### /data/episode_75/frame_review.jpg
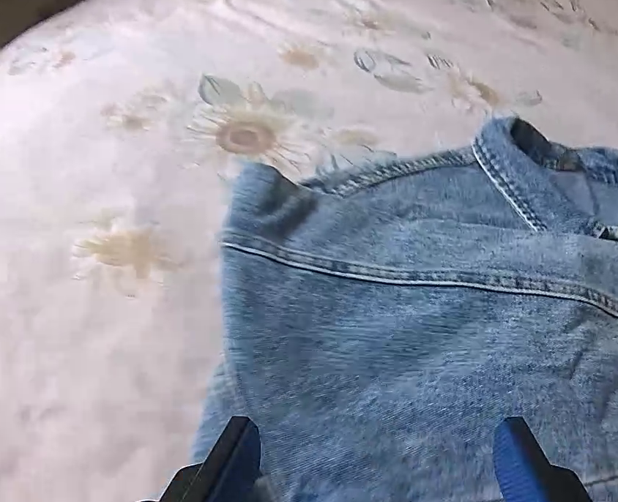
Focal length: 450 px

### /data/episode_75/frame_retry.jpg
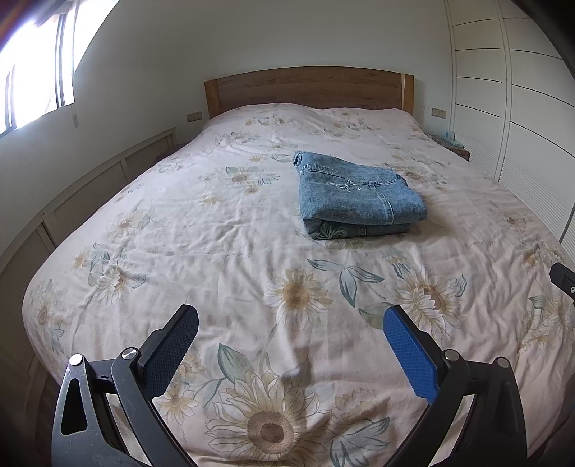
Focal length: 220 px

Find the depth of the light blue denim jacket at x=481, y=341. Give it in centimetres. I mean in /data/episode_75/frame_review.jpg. 22.3 centimeters.
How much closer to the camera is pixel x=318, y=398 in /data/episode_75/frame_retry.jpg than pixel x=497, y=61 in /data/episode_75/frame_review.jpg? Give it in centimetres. 37.4 centimeters.
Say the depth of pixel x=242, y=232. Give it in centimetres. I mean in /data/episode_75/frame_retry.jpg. 43.4 centimeters.
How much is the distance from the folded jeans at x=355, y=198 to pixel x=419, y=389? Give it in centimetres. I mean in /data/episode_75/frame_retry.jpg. 37.6 centimeters.
